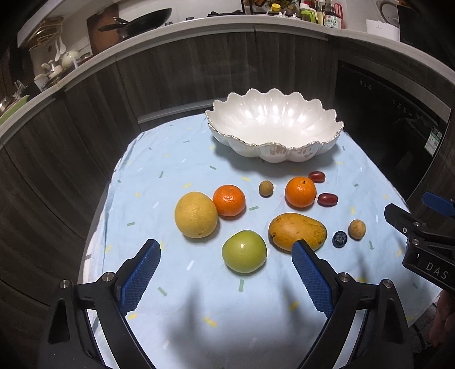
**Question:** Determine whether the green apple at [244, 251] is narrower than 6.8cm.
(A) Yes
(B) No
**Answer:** (A) Yes

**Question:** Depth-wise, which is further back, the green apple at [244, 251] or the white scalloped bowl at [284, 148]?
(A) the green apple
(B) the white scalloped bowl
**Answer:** (B) the white scalloped bowl

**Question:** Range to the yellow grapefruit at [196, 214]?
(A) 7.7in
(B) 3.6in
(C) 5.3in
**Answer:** (A) 7.7in

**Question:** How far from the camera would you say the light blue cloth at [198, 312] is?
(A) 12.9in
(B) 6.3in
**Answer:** (B) 6.3in

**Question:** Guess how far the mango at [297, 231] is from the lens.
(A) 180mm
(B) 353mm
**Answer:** (A) 180mm

